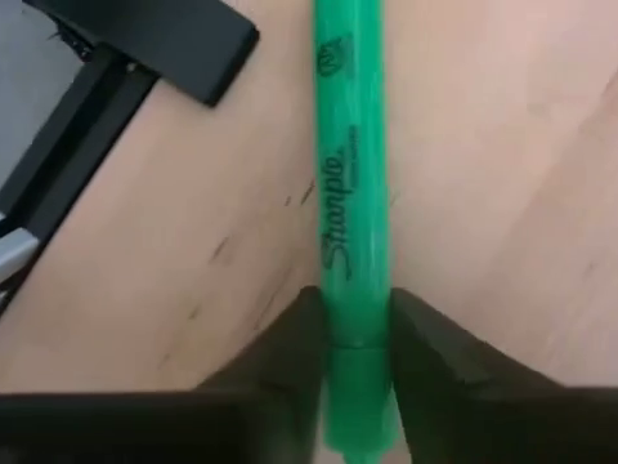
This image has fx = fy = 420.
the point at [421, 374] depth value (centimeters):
8
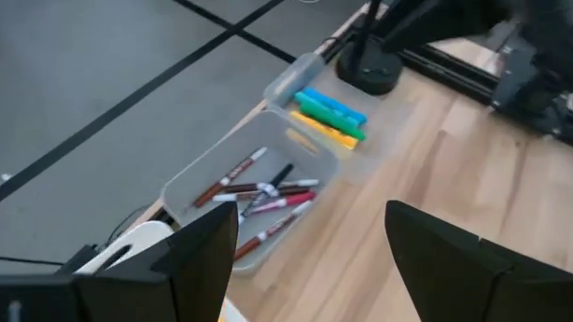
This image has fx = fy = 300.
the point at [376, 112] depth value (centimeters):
55
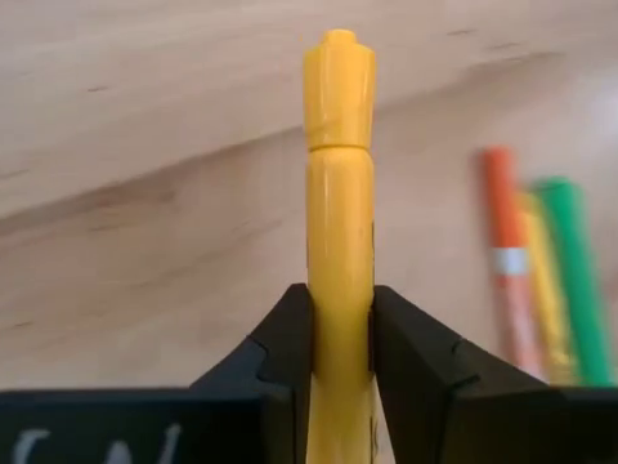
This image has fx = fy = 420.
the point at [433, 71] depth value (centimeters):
18
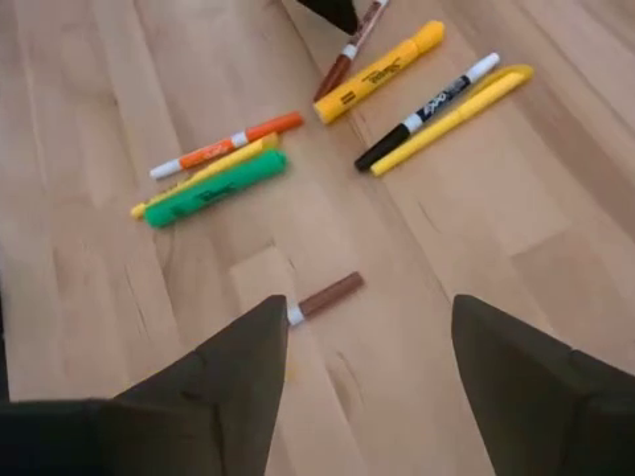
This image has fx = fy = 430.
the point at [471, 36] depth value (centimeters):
34
